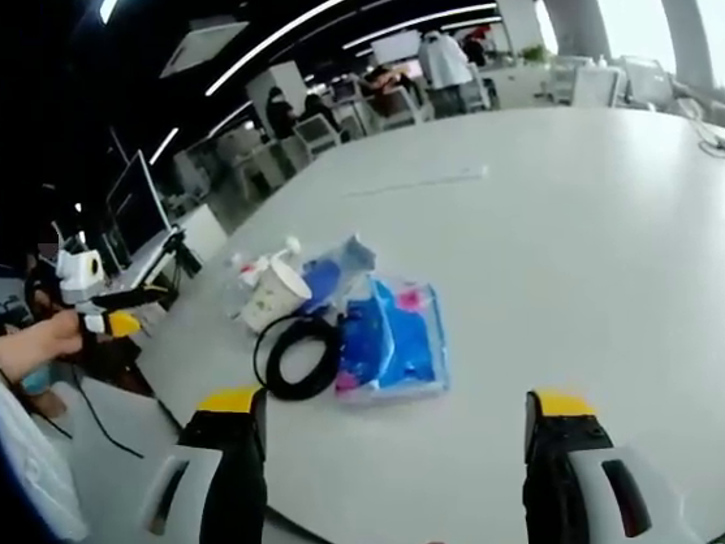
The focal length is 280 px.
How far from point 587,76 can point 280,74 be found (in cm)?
495.4

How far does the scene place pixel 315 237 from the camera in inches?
20.74

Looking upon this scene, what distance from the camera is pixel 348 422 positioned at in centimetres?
22.5

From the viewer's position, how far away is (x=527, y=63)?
210.4 cm

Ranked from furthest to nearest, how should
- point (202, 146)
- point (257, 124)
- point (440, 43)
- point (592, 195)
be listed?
point (257, 124), point (202, 146), point (440, 43), point (592, 195)

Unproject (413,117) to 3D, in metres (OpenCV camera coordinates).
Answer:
(0.465, -1.524, 2.369)

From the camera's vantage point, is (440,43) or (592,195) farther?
(440,43)

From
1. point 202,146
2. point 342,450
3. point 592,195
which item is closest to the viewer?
point 342,450

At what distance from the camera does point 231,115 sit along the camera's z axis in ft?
13.968

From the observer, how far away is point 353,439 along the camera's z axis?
0.688ft

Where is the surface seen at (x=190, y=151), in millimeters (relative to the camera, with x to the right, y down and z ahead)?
(-3301, -2225, 4074)

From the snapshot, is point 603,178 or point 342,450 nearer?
point 342,450

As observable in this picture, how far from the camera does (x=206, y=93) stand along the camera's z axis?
147.38 inches

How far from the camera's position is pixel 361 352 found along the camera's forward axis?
0.268 metres

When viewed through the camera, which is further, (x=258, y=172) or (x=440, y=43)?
(x=258, y=172)

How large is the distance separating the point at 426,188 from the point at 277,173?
4.299m

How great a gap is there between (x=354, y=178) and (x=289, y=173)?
3.896 meters

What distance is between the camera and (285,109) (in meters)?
2.995

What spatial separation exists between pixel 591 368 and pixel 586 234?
18.7 centimetres

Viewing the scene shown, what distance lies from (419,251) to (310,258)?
0.657 feet

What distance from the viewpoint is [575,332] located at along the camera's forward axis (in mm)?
188

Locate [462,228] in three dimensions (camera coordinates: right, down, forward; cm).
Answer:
(14.1, -6.2, 36.6)

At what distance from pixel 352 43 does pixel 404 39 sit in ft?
6.257
